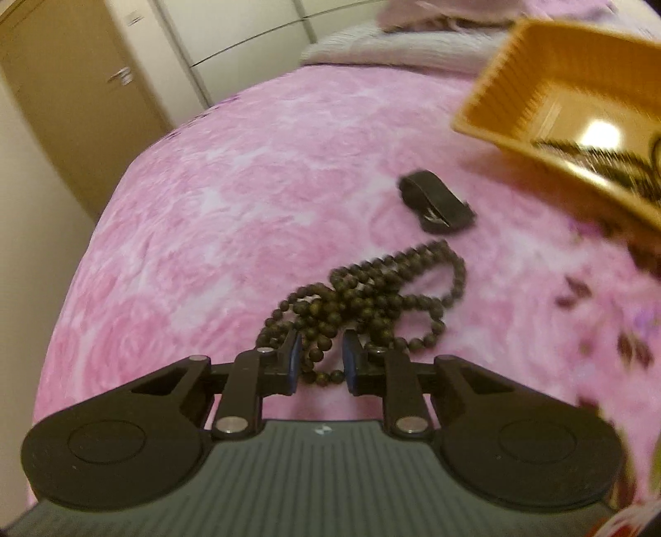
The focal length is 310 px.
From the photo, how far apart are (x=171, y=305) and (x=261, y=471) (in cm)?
24.4

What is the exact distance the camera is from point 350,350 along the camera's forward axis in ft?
0.372

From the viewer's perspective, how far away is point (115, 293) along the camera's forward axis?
11.89 inches

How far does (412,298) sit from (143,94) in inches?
86.15

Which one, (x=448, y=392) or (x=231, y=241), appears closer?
(x=448, y=392)

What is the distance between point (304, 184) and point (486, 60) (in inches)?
16.58

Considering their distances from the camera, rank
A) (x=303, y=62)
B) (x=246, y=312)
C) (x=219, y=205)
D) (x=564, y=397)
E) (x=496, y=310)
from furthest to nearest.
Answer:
(x=303, y=62), (x=219, y=205), (x=246, y=312), (x=496, y=310), (x=564, y=397)

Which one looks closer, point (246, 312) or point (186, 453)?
point (186, 453)

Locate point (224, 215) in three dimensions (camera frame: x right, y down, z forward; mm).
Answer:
(-122, -57, 364)

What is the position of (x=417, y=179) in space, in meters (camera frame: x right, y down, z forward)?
(0.077, -0.066, 0.236)

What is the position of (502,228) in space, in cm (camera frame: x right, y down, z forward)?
(13.2, -2.4, 19.9)

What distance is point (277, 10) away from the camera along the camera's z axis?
163.4cm

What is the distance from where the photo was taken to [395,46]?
607 millimetres

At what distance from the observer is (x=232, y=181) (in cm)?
44.4

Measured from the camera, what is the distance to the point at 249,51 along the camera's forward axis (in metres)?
1.751

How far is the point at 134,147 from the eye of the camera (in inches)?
68.31

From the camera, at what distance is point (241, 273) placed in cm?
26.1

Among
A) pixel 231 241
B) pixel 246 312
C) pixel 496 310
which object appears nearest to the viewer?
pixel 496 310

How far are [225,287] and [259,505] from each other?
0.750ft

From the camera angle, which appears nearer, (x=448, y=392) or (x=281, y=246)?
(x=448, y=392)

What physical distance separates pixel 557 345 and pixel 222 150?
632mm

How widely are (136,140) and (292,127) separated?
1790mm

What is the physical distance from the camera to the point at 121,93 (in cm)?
150.0
